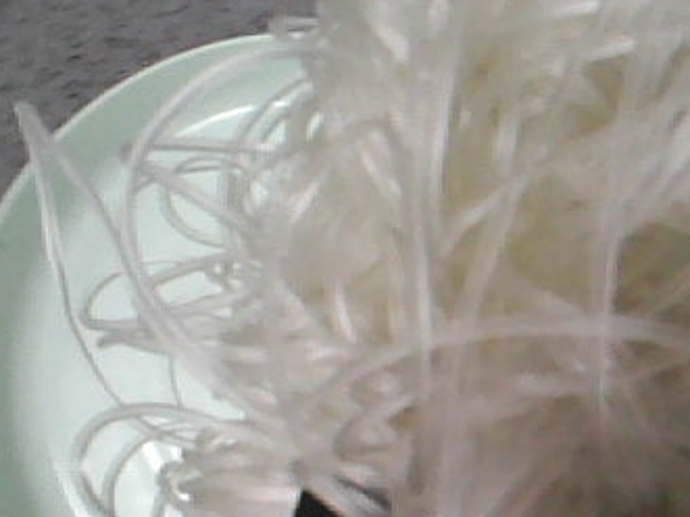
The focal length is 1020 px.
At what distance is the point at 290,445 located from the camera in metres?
0.121

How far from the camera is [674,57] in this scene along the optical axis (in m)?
0.115

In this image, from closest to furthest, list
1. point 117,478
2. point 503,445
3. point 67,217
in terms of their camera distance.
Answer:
point 503,445, point 117,478, point 67,217

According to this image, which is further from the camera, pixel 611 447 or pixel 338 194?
pixel 338 194

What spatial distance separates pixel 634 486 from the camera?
96mm

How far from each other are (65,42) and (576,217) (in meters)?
0.252

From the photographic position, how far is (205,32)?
1.053 feet

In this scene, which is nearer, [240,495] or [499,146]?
[499,146]

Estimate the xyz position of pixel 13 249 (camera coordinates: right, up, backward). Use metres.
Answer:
(-0.090, 0.002, -0.295)

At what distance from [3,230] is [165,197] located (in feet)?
0.143

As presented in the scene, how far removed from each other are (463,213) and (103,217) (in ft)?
0.681

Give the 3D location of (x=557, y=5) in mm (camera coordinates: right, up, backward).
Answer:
(24, 29, -117)

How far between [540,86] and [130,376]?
0.665 ft

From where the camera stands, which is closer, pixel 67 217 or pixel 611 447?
pixel 611 447

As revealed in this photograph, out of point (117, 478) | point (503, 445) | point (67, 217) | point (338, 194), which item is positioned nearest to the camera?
point (503, 445)

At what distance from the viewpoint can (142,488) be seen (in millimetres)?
283

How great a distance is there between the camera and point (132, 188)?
11.85 inches

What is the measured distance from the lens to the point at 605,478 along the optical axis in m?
0.096

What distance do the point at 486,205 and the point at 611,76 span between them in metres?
0.022

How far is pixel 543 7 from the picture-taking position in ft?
0.384

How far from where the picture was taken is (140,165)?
0.985 ft

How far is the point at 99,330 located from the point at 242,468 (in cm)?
17.3

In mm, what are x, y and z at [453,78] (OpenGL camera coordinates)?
(12, 20, -116)
